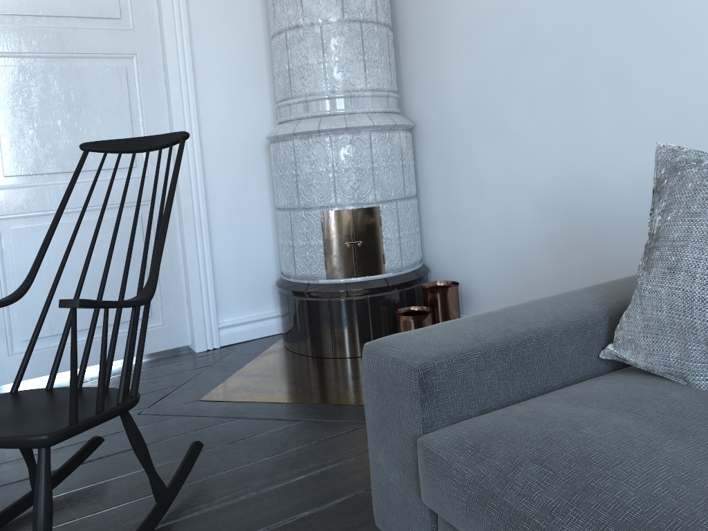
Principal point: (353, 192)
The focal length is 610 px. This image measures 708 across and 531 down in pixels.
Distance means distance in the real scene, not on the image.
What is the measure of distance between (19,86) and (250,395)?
172 centimetres

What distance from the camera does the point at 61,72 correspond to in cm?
281

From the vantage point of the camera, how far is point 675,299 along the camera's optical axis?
1.12m

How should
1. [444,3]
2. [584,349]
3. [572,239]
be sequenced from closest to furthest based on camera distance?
[584,349], [572,239], [444,3]

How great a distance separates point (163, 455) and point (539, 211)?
1.59 meters

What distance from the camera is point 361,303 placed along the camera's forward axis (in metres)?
2.71

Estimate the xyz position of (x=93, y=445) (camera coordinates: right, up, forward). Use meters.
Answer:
(-0.79, -0.77, 1.85)

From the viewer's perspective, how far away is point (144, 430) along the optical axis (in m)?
2.12

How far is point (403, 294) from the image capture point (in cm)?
278

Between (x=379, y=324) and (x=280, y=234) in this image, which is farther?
(x=280, y=234)

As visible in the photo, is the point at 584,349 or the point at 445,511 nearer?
the point at 445,511

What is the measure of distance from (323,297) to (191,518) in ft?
4.17

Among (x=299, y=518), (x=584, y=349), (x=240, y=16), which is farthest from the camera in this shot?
(x=240, y=16)

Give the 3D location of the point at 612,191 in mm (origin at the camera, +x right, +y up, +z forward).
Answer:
(877, 6, 2061)

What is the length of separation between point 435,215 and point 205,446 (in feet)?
4.96

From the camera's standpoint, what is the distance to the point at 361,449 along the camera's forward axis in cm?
184

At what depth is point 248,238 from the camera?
125 inches

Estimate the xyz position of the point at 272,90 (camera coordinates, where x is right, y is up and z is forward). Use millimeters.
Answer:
(-433, 547, 3246)

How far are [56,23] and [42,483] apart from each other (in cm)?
225

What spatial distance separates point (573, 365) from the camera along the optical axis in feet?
4.20

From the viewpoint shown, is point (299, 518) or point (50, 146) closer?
point (299, 518)

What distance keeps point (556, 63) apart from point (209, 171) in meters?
1.74

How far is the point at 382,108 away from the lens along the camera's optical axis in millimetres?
2814
